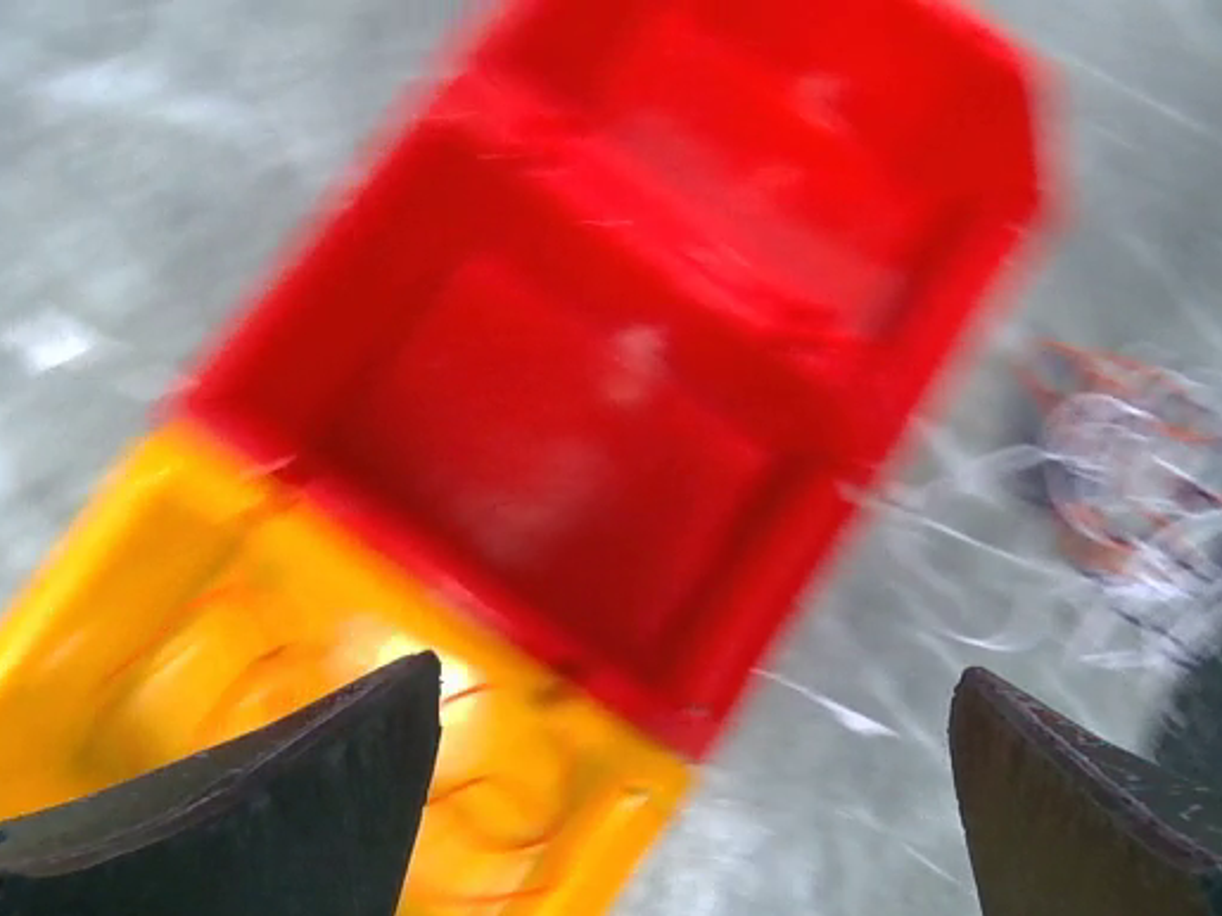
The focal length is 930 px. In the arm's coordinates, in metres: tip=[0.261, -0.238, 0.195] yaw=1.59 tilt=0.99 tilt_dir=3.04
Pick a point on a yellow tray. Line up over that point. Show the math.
Yellow tray: pixel (202, 603)
Spot straight below the gripper: (635, 678)
Error right in the image ≈ -0.137 m
Error up in the image ≈ 0.021 m
Image right, in the arm's axes = (cos(yaw), sin(yaw)) = (cos(1.59), sin(1.59)) = (-0.019, 1.000)
Image up, in the arm's axes = (-sin(yaw), cos(yaw)) = (-1.000, -0.019)
Move = error right * image right + error up * image up = -0.137 * (-0.019, 1.000) + 0.021 * (-1.000, -0.019) = (-0.018, -0.137) m
Target = tip + move = (0.261, -0.238) + (-0.018, -0.137) = (0.243, -0.375) m
Length of the move = sqrt((-0.018)^2 + (-0.137)^2) = 0.138 m
Lined up before the move (within 0.02 m)? 0.138 >= 0.02, so no
